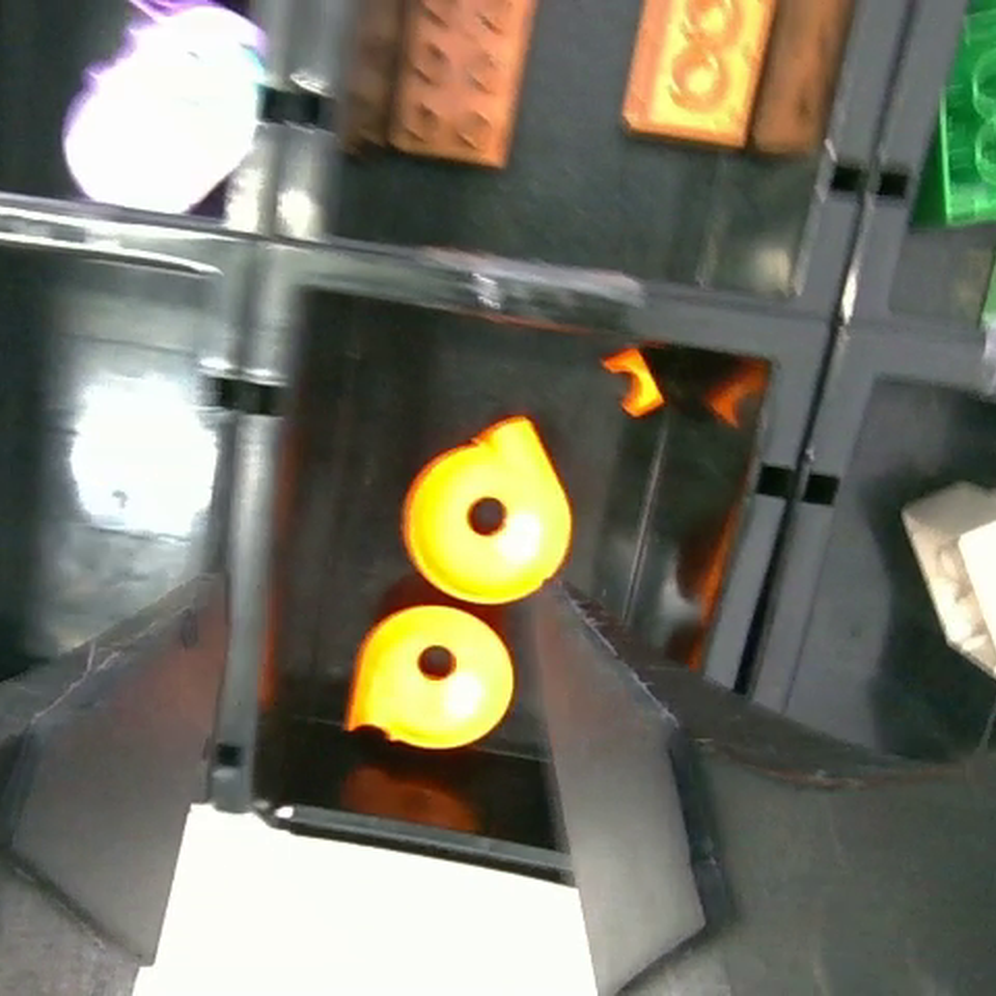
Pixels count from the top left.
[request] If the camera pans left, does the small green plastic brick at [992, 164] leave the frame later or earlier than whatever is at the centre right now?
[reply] Earlier
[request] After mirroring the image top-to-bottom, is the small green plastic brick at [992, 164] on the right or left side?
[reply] Right
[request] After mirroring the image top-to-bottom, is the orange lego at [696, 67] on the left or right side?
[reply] Right
